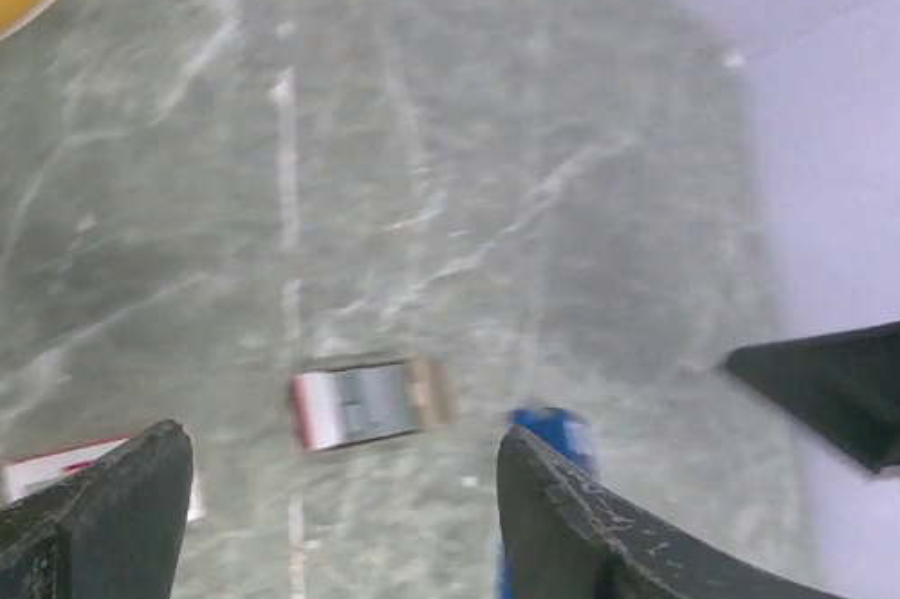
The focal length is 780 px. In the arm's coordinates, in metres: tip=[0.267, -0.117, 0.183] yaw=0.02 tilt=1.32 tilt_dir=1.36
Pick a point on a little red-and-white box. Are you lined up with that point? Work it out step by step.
Little red-and-white box: pixel (27, 468)
Where the gripper would land if it went straight down: (22, 513)
Error right in the image ~ -0.006 m
Error up in the image ~ 0.013 m
Image right, in the arm's axes = (cos(yaw), sin(yaw)) = (cos(0.02), sin(0.02)) = (1.000, 0.020)
Image up, in the arm's axes = (-sin(yaw), cos(yaw)) = (-0.020, 1.000)
Move = error right * image right + error up * image up = -0.006 * (1.000, 0.020) + 0.013 * (-0.020, 1.000) = (-0.006, 0.013) m
Goal = tip + move = (0.267, -0.117) + (-0.006, 0.013) = (0.261, -0.104) m
Distance to move = sqrt((-0.006)**2 + 0.013**2) = 0.014 m
Lined up (within 0.02 m)? 0.014 < 0.02, so yes
